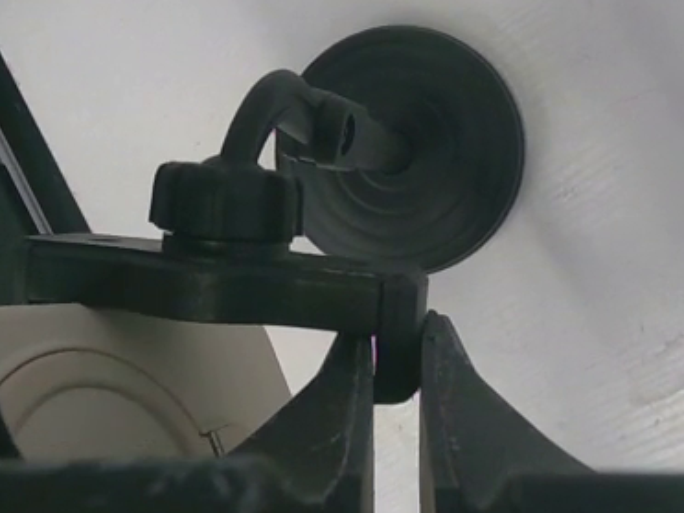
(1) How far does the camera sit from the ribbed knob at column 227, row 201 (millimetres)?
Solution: 133mm
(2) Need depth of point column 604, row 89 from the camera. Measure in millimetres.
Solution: 302mm
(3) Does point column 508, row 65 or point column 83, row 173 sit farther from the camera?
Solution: point column 83, row 173
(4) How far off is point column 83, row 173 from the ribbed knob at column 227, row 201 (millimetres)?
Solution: 300mm
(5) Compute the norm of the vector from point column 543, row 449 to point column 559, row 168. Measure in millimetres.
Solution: 249mm
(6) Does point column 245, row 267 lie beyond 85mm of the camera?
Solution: yes
